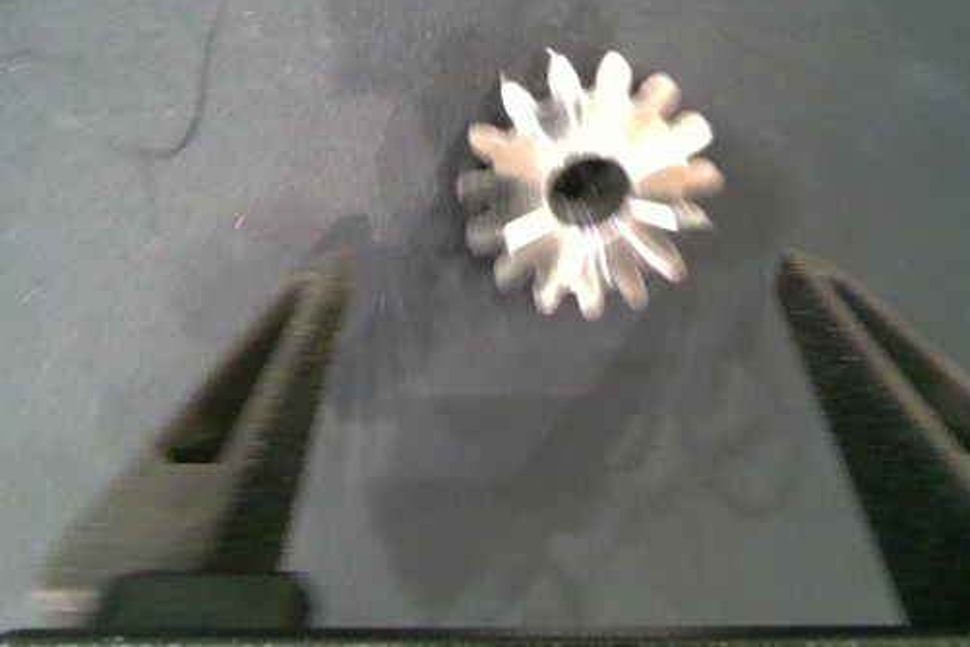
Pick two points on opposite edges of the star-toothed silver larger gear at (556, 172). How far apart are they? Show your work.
True size ≈ 4.4 cm
Edges: (468, 132), (681, 230)
Size in the image = √((681 − 468)² + (230 − 132)²) = 234 px
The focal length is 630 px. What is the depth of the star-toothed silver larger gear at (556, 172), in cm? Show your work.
Distance = focal length × true size ÷ size in the image = 630 × 4.4 ÷ 234 = 11.8 cm
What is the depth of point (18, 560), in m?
0.19
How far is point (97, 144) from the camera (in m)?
0.14
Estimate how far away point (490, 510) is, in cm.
18.7
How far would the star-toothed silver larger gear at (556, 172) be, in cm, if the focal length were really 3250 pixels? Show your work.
Distance = focal length × true size ÷ size in the image = 3250 × 4.4 ÷ 234 = 61.1 cm
